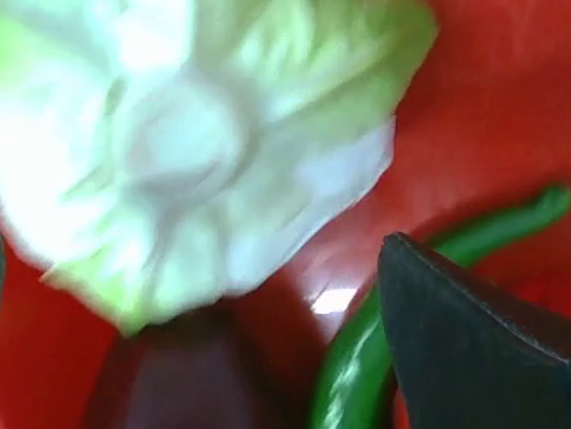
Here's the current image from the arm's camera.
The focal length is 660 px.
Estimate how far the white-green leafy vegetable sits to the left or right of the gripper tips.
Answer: left 0.4 centimeters
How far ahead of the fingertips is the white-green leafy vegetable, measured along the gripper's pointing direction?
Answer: 3.3 centimeters
